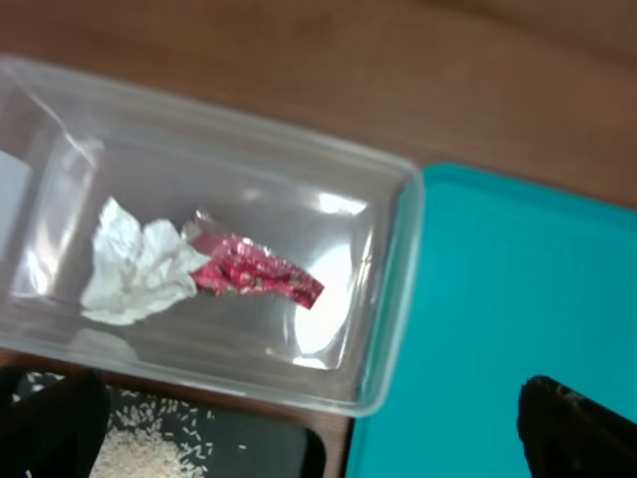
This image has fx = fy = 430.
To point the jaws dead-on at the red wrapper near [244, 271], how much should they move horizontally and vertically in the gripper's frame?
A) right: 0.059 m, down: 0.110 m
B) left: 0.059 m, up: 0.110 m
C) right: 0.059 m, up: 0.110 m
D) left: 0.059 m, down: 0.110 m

D

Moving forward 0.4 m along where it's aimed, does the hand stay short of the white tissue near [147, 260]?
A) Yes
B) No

B

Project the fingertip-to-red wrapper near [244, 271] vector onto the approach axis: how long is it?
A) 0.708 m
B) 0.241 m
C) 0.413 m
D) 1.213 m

B

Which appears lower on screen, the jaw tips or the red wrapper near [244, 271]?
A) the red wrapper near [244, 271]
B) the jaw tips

B

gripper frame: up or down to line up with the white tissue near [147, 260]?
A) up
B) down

B

